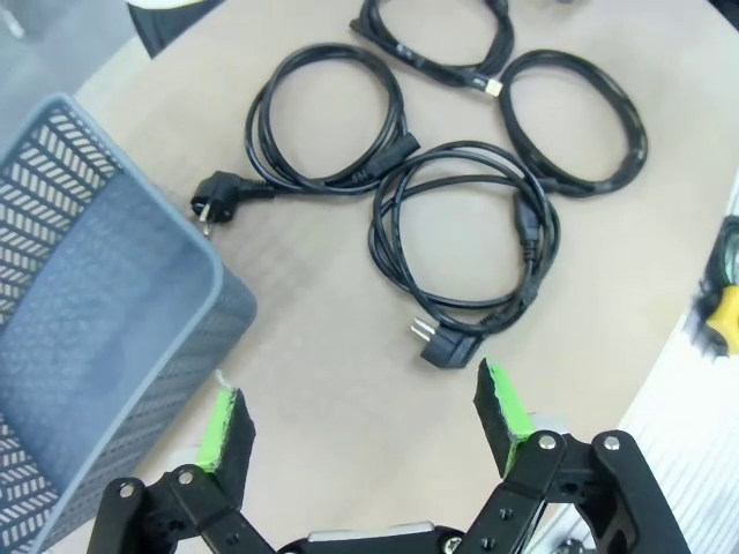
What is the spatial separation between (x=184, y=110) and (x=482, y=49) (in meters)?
0.31

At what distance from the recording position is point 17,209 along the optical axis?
0.855 feet

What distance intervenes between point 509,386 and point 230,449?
89 mm

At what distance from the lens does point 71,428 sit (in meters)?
0.30

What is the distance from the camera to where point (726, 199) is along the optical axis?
14.39 inches

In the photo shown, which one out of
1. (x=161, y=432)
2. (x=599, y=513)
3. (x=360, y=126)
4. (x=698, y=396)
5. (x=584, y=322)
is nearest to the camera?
(x=599, y=513)

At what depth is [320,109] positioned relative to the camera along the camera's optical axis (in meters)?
0.36

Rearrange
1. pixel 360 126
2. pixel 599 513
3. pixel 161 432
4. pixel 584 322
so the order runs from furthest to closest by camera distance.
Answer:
pixel 360 126
pixel 584 322
pixel 161 432
pixel 599 513

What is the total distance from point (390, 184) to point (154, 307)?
0.754ft

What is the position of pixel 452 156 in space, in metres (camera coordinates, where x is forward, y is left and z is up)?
(0.337, -0.068, 0.106)

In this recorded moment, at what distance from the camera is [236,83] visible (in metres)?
0.37

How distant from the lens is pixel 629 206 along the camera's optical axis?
1.169 ft

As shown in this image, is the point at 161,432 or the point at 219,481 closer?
the point at 219,481

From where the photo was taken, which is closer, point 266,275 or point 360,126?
point 266,275

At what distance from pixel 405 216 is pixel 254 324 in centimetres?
15.4

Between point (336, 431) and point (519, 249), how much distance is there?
0.702 ft

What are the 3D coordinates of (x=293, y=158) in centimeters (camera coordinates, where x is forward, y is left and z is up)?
(35.4, 6.8, 11.0)

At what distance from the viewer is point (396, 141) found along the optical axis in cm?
32.5

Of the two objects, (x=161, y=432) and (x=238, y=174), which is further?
(x=238, y=174)

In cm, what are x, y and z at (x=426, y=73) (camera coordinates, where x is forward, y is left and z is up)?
(36.3, -5.3, 20.0)

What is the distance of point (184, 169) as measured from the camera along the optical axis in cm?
35.1

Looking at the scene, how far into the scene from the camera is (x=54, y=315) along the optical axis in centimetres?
32.1

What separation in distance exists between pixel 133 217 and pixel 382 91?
0.26m
